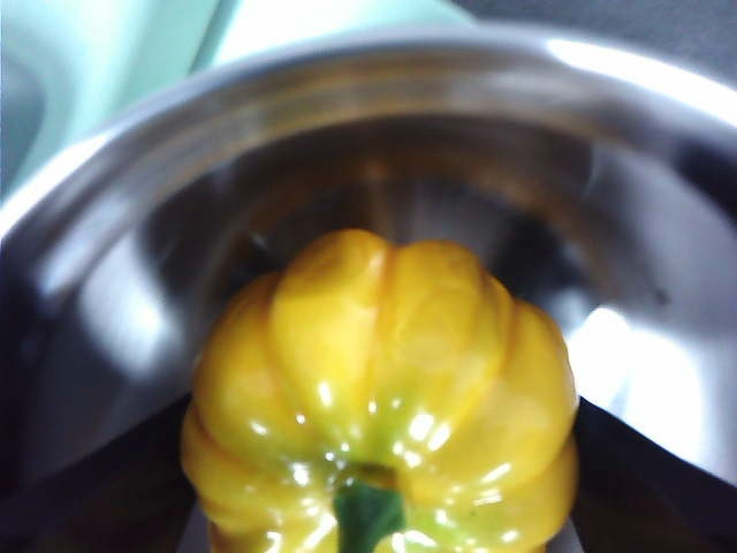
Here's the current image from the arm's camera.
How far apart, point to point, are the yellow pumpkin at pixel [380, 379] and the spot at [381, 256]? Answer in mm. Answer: Approx. 24 mm.
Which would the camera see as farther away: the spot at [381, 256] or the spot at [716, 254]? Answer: The spot at [716, 254].
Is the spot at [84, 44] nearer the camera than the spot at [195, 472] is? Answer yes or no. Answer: No.
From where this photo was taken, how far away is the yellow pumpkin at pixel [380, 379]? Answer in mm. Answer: Approx. 81 mm.
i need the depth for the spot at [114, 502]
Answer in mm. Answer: Approx. 81 mm.
